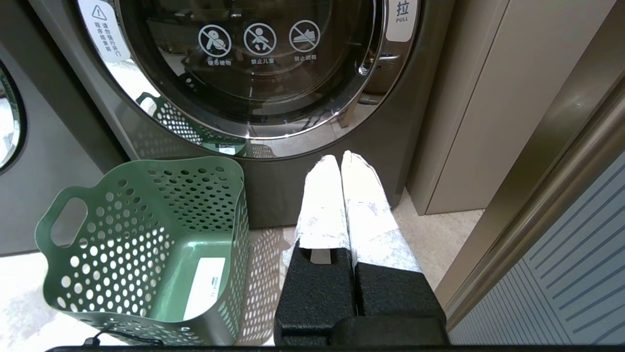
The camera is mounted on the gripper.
camera to the basket at pixel (146, 220) distance pls
[centimeters]

73.4 cm

The spot at pixel (431, 175) closer than the spot at pixel (133, 143)?

nope

how much further is the spot at pixel (156, 316) than the spot at pixel (466, 115) from the cam
[centimeters]

10.4 cm

Please report the distance between the lens and the spot at pixel (538, 207). [centimeters]

33.4 cm

Check if the spot at pixel (223, 152) is closer to camera than the spot at pixel (578, 143).

nope

What's the as-the-crow-flies distance from the spot at pixel (578, 143) to the basket at pixel (146, 220) in centimeters?

78.4 cm

